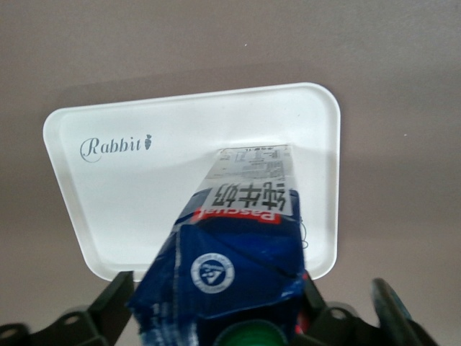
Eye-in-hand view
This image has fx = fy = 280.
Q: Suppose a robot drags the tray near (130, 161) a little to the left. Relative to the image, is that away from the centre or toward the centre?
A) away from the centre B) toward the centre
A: A) away from the centre
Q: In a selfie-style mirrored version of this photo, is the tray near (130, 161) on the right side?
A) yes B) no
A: A) yes
